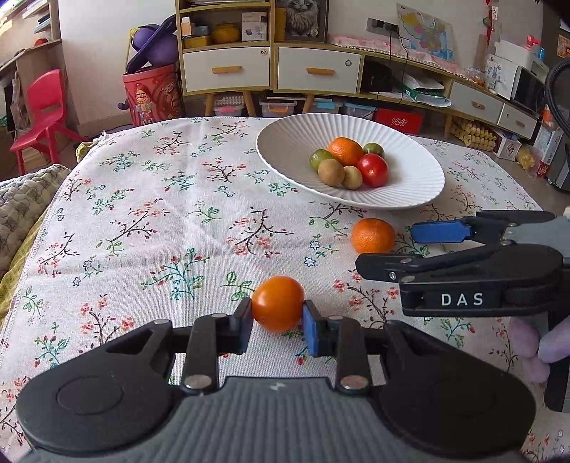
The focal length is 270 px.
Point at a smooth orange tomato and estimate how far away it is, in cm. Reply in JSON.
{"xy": [278, 299], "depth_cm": 14.5}
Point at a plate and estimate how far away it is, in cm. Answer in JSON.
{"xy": [285, 145], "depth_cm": 29.6}
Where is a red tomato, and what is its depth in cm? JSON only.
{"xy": [373, 167], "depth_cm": 25.9}
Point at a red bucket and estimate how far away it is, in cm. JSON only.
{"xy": [153, 90], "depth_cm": 93.5}
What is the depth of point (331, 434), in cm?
4.3
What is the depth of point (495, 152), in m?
1.277
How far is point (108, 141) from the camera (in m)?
0.330
